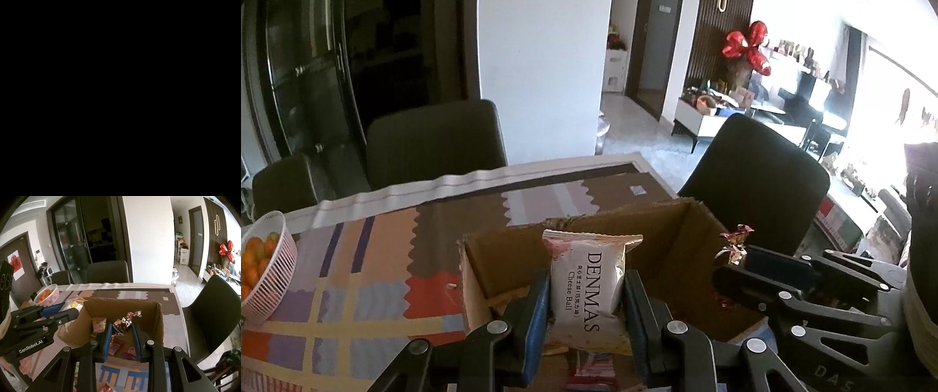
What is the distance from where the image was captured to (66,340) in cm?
19.1

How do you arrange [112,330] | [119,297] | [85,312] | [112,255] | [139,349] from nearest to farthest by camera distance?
[139,349] → [112,330] → [85,312] → [119,297] → [112,255]

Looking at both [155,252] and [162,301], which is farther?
[155,252]

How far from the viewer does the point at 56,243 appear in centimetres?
130.3

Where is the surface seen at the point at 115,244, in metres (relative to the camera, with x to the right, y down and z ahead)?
(-0.104, -0.906, 1.336)

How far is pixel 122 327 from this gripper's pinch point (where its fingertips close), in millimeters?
12

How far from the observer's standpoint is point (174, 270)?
5.591 feet

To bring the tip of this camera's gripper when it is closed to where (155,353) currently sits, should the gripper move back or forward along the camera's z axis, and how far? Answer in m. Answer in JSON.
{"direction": "back", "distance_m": 0.070}

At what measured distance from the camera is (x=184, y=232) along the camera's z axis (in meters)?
2.132

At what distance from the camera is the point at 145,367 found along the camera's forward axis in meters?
0.217

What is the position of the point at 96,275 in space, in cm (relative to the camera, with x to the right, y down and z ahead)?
(-21.3, -20.5, 73.5)

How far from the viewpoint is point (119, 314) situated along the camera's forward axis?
0.276m

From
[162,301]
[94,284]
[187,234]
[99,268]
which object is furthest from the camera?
[187,234]

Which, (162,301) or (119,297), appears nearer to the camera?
(162,301)

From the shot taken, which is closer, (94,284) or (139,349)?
(139,349)

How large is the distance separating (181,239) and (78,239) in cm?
336.7

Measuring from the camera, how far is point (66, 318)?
0.363ft

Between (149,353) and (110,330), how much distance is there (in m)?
0.049

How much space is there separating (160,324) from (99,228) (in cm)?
173.1

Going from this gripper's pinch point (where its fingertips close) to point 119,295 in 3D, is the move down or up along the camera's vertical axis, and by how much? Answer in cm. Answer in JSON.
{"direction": "up", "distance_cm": 5.8}

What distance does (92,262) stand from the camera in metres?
1.507

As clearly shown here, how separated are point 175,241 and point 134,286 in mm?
3609

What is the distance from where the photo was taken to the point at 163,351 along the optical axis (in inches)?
2.40

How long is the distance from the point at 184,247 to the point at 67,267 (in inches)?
141.87

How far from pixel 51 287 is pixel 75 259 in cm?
117.5

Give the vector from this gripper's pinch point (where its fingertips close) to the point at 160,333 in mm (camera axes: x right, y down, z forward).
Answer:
(76, 32, 39)

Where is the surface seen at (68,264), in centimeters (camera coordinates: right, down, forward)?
(-114.6, -75.0, 163.9)
